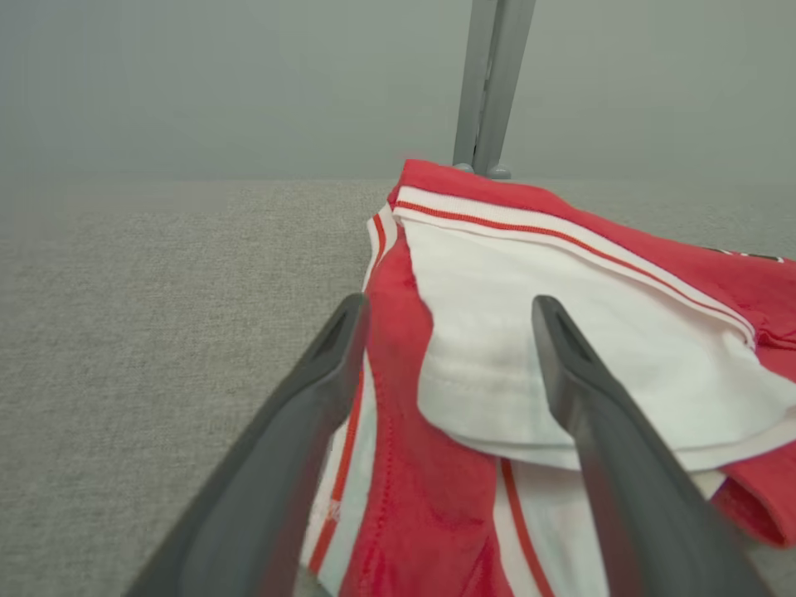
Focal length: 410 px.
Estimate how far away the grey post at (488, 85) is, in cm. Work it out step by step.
Actual size ≈ 7.4 cm
Endpoints: (462, 81), (515, 89)
Size in pixels = √((515 - 462)² + (89 - 81)²) = 54 px
Distance from the camera = focal length × actual size / size in pixels = 410 × 7.4 / 54 = 56.2 cm
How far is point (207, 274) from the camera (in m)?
0.195
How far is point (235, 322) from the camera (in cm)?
17.5
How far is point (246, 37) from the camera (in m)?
0.439
